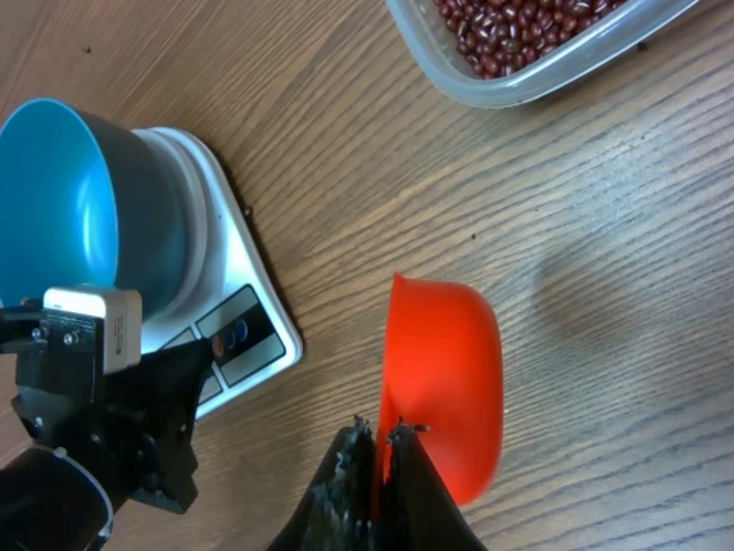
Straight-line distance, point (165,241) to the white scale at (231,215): 0.050 m.
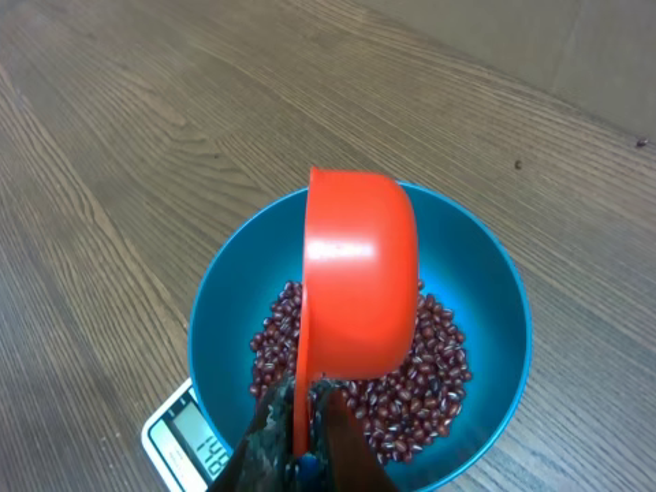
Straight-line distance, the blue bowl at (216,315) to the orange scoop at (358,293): 0.166 m.
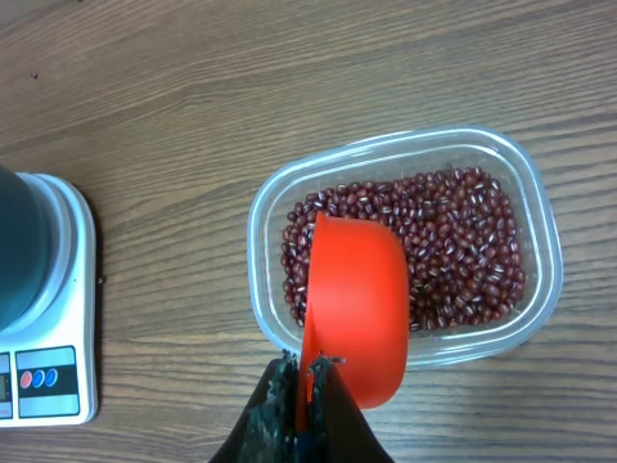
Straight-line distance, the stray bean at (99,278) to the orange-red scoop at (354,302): 0.316 m.
